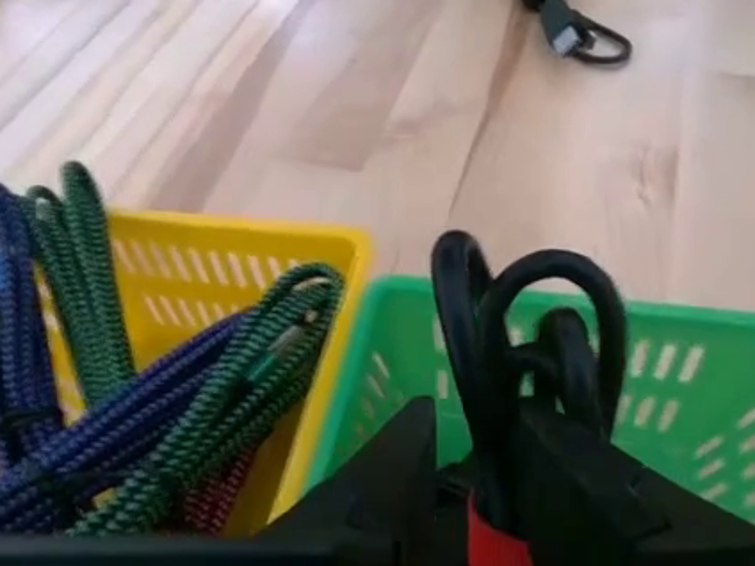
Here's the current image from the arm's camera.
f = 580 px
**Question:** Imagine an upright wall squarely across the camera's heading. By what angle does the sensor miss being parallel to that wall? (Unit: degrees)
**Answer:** 52

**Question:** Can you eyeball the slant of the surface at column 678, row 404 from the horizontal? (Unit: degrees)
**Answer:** 74

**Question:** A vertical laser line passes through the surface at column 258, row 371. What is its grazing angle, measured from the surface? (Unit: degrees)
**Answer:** 60

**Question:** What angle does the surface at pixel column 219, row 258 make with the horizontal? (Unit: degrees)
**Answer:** 75

